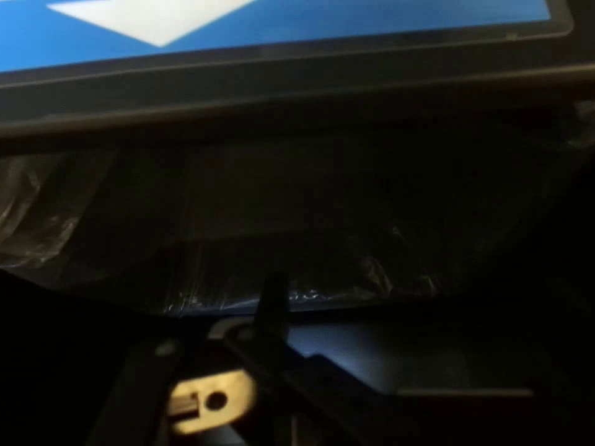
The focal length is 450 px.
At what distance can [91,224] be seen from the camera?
14.87 inches

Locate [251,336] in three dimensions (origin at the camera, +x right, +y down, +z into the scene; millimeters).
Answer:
(-11, 28, 114)

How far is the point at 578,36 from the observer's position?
0.149 meters

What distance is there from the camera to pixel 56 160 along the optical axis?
0.316 m

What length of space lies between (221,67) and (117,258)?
1.010ft

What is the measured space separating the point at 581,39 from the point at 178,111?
0.459ft

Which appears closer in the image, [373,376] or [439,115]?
[439,115]

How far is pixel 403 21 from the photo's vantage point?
15.9cm

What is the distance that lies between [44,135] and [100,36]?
1.65 inches

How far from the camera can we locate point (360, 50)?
0.158 meters

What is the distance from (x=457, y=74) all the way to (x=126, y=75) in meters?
0.115

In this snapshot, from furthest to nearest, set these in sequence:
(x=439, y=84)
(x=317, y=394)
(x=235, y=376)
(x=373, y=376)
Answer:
(x=373, y=376) > (x=439, y=84) > (x=235, y=376) > (x=317, y=394)

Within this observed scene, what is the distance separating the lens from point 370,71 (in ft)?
0.507

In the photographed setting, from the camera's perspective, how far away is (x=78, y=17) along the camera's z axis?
0.583 feet

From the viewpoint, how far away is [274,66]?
159mm

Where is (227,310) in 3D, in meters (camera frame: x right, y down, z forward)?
(-0.074, 0.093, 0.489)

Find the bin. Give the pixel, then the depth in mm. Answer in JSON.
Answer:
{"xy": [29, 211], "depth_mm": 312}

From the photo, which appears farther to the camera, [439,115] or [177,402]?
[439,115]
